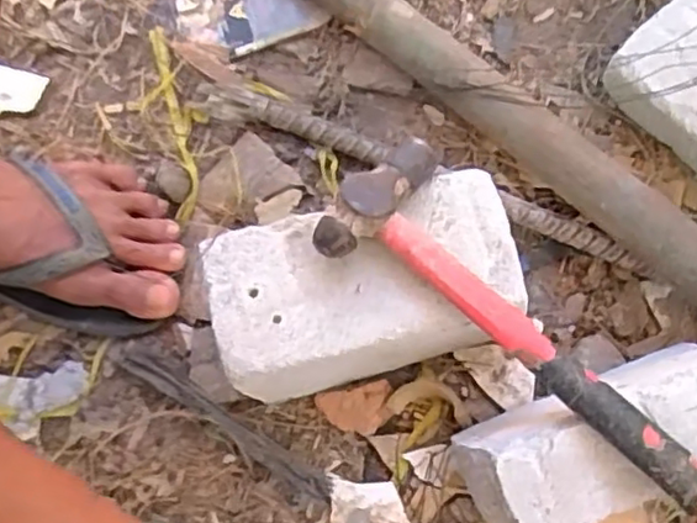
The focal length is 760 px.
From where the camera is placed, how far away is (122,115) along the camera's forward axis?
662mm

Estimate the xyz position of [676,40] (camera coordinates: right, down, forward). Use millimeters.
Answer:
(237, -160, 530)

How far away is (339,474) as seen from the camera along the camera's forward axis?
55.7 centimetres

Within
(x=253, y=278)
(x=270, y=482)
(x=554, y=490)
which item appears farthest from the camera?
(x=270, y=482)

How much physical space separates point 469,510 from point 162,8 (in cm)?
47.8

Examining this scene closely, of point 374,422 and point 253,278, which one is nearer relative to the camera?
point 253,278

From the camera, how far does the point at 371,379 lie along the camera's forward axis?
0.557m

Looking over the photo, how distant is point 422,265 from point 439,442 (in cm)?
15.7

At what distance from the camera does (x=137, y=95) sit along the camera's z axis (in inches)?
26.33

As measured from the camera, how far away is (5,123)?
667 millimetres

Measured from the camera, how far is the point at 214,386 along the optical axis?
0.582 m

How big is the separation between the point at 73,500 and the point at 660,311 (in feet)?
1.386

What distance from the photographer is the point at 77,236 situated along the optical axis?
0.594m

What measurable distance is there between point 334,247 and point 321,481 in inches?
7.10

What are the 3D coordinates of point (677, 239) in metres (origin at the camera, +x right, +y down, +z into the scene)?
(0.225, -0.015, 0.495)

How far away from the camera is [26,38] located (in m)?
0.689

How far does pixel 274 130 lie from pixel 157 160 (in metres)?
0.096

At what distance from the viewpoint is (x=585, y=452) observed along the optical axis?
44.1cm

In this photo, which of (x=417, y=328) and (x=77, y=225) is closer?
(x=417, y=328)

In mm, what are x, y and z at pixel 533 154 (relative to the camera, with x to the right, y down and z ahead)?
(135, -77, 546)

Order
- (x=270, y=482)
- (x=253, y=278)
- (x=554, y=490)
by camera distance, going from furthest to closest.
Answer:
(x=270, y=482), (x=253, y=278), (x=554, y=490)

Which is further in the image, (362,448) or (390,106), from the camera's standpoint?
(390,106)

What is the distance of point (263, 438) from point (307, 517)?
0.065m
